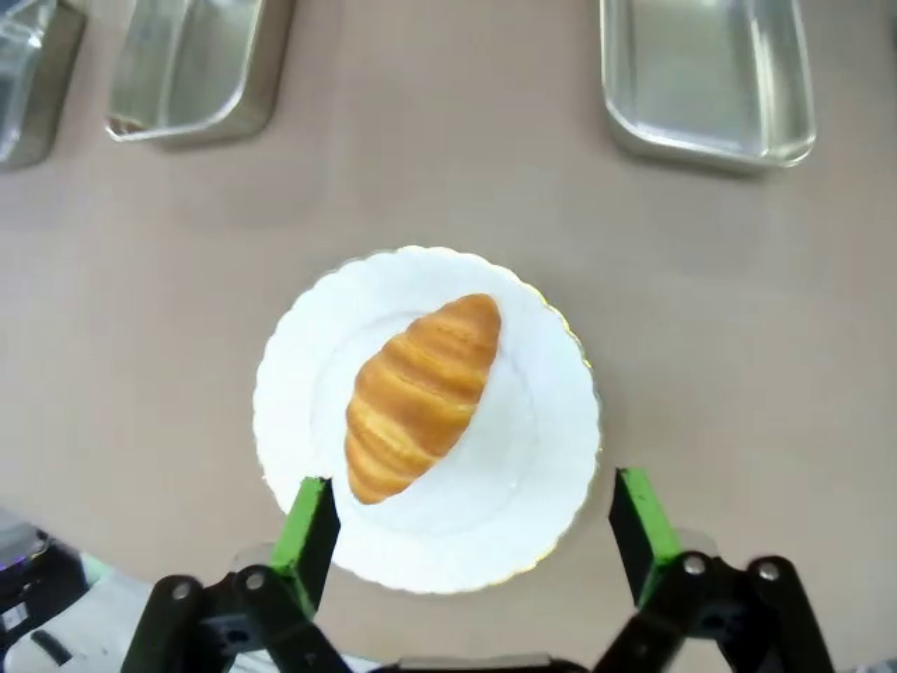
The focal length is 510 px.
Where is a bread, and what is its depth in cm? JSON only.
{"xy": [421, 397], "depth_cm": 26.5}
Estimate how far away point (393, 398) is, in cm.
26.6
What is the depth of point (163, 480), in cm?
35.9
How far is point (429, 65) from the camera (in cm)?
29.3
